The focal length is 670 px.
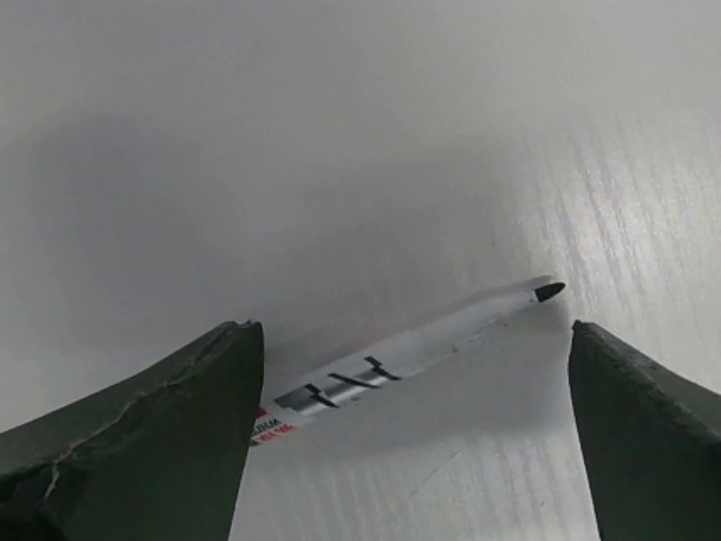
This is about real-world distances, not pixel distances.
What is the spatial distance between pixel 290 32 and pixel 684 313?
0.110m

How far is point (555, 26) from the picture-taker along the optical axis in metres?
0.141

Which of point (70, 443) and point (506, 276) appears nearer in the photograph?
point (70, 443)

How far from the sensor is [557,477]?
0.157 metres

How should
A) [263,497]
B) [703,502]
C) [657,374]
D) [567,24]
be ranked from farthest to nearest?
[263,497]
[567,24]
[657,374]
[703,502]

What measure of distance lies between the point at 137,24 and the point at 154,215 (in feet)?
0.135

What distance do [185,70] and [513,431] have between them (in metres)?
0.111

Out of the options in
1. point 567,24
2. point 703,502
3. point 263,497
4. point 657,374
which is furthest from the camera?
point 263,497

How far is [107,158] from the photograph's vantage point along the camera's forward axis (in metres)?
0.149

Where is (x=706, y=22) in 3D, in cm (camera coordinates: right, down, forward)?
(7.7, -5.5, 13.9)

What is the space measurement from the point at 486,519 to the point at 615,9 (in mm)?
122

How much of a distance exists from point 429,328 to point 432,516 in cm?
4.7

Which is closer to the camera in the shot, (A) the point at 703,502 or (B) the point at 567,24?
(A) the point at 703,502

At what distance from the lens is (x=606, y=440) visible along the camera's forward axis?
117 mm

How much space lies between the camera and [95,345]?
15.6 centimetres

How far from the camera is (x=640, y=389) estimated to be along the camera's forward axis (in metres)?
0.099

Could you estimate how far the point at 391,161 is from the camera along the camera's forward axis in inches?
5.79

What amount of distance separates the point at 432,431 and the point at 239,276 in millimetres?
58

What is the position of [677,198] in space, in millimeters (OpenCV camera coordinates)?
(72, -16, 146)

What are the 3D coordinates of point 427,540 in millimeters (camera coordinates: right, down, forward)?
(16, 65, 161)

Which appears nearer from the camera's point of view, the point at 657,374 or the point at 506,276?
the point at 657,374

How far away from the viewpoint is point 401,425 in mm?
157

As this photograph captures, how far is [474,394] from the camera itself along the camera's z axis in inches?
6.10
